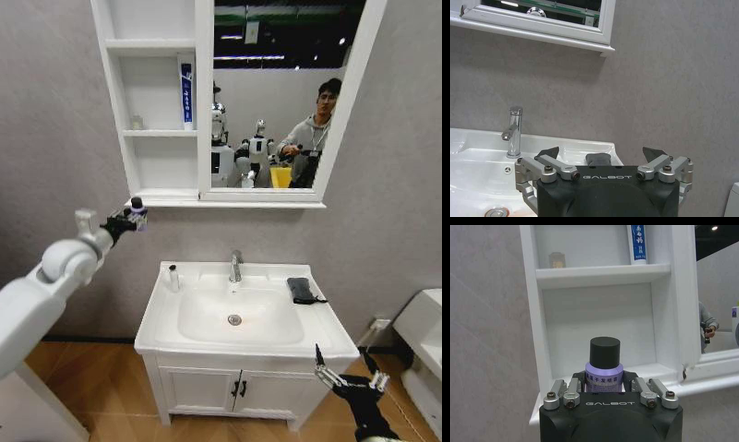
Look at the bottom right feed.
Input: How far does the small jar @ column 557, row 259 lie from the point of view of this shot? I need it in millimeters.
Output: 369 millimeters.
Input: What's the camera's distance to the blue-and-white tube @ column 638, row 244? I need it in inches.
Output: 15 inches.
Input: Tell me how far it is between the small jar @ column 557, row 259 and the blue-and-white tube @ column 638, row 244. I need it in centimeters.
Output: 18 centimeters.
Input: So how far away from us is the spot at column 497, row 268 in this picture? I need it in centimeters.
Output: 39 centimeters.
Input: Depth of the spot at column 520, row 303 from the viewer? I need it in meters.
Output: 0.40 meters.
